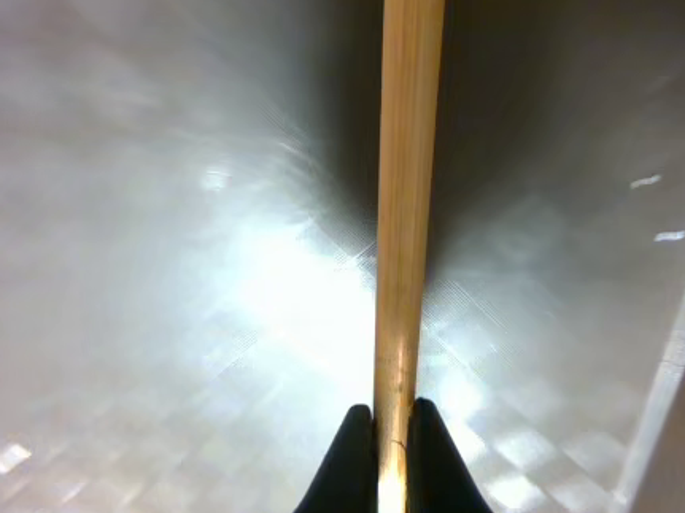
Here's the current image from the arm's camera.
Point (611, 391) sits 4.6 inches from the camera.
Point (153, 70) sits 3.7 inches from the camera.
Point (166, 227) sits 4.4 inches from the camera.
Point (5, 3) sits 3.7 inches from the camera.
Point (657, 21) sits 3.2 inches from the camera.
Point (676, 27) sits 3.2 inches from the camera.
